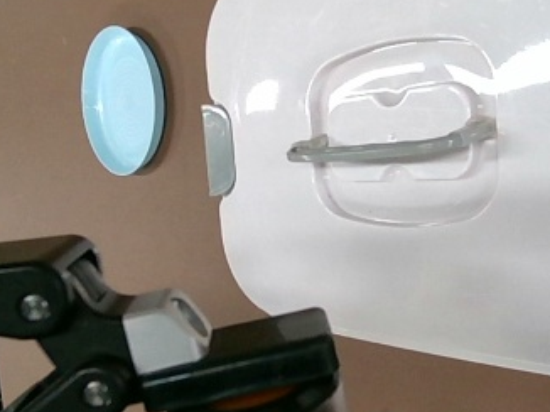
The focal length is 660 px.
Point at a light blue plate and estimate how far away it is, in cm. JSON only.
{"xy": [124, 107], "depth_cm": 82.3}
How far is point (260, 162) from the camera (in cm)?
42.8
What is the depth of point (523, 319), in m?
0.311
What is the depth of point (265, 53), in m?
0.414
